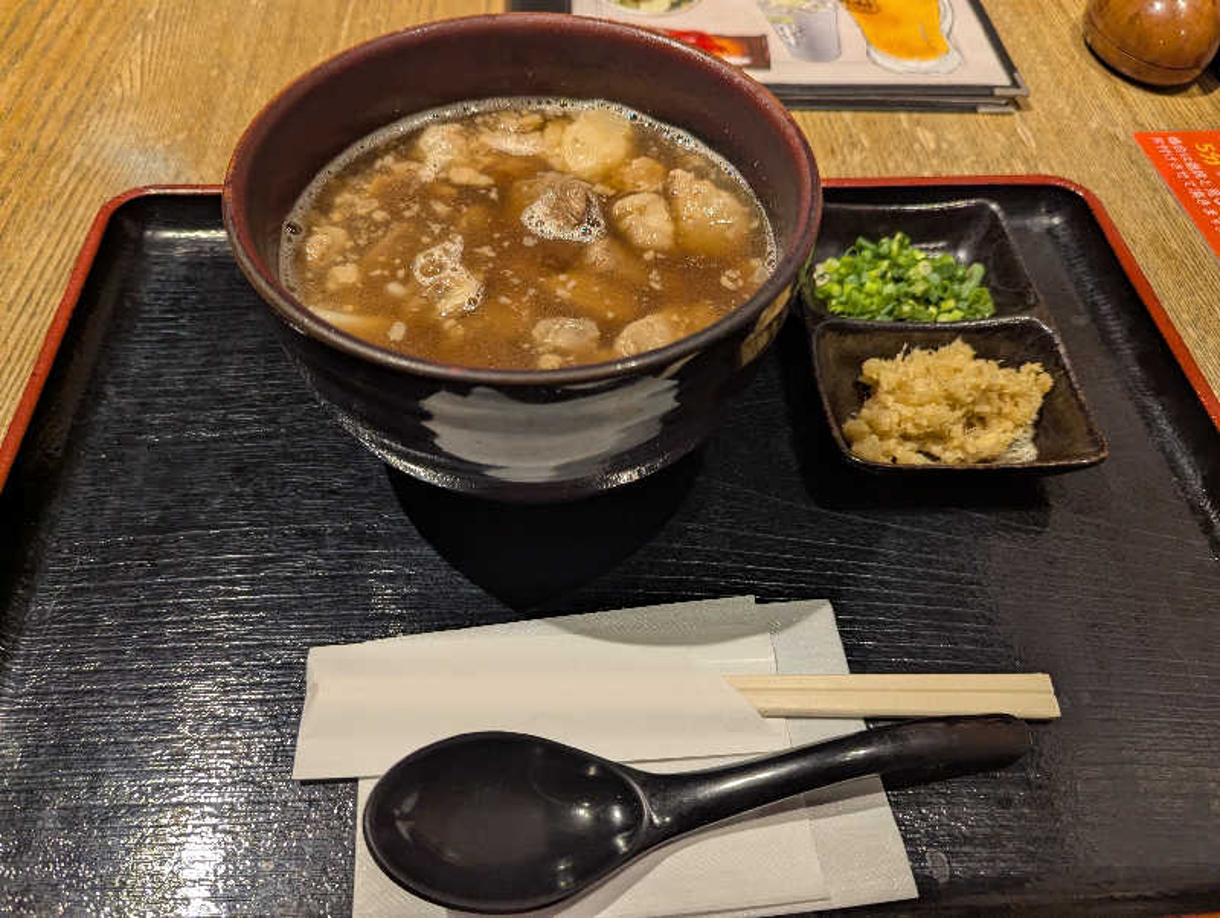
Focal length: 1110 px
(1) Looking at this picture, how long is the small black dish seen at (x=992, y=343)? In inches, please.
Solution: About 3.7 in
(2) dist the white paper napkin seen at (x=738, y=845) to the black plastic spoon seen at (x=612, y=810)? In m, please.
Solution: About 0.031 m
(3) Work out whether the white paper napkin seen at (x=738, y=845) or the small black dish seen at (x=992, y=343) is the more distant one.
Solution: The small black dish
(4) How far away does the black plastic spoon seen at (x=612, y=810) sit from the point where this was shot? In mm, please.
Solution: About 263 mm
